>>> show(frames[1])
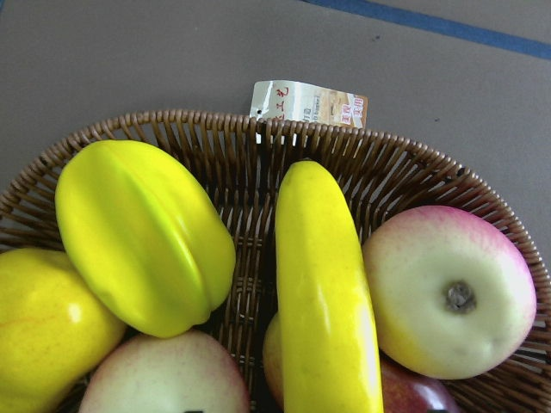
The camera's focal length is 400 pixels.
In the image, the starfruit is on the left.
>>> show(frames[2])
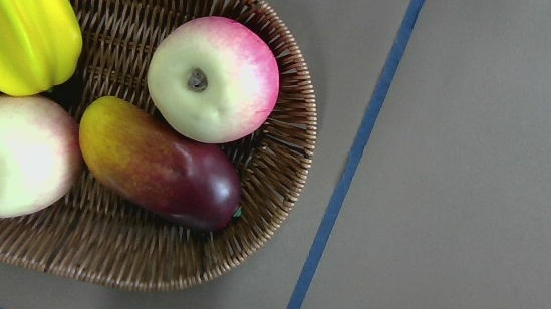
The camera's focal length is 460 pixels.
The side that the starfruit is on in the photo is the left.
